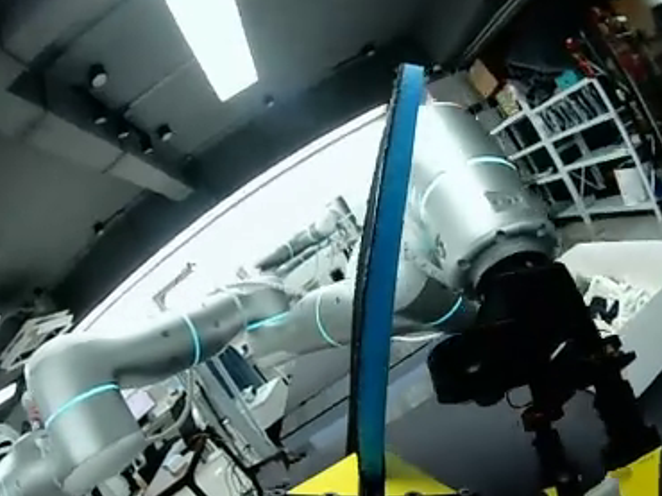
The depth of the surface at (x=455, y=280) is 27 centimetres.
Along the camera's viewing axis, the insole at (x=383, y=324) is 9 centimetres out.
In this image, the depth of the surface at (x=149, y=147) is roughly 347 centimetres.
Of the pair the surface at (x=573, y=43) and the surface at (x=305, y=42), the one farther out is the surface at (x=305, y=42).
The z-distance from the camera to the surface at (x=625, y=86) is 223 centimetres.
